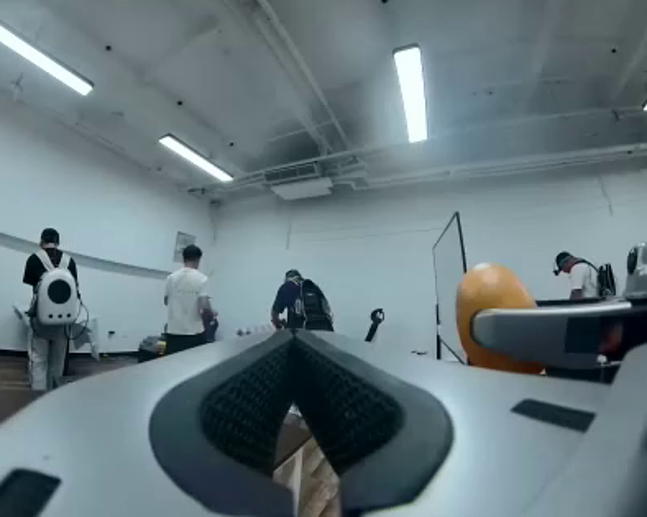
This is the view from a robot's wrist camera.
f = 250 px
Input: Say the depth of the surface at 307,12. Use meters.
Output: 1.724
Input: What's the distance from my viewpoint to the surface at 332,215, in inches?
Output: 177.5
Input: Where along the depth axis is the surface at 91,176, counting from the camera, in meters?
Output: 2.779
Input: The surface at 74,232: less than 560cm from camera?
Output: yep
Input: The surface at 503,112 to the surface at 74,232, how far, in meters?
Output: 6.930
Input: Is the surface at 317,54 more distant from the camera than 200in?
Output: nope
